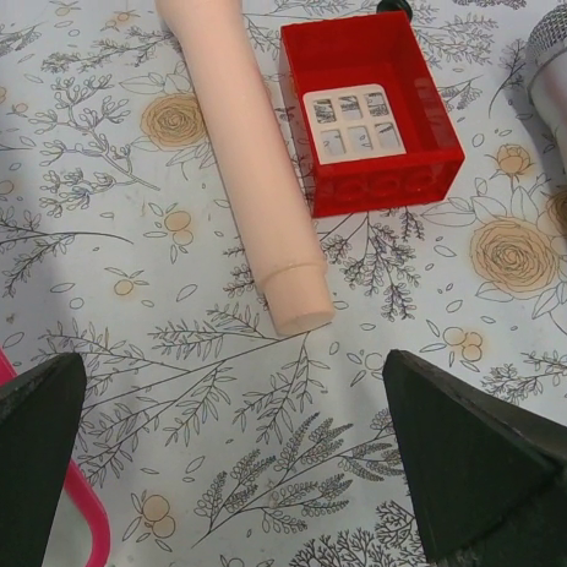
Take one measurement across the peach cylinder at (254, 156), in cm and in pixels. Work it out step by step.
True span ≈ 3.2 cm
Opposite edges: (219, 170), (285, 146)
Span in the image = √((285 − 219)² + (170 − 146)²) = 70 px
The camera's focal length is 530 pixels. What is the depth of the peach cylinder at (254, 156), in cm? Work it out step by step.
Distance = focal length × true span / span in the image = 530 × 3.2 / 70 = 24.2 cm
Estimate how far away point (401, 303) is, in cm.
23.4
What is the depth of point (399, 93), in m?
0.279
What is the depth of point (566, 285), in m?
0.234
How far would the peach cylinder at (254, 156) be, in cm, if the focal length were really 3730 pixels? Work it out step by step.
Distance = focal length × true span / span in the image = 3730 × 3.2 / 70 = 170.5 cm
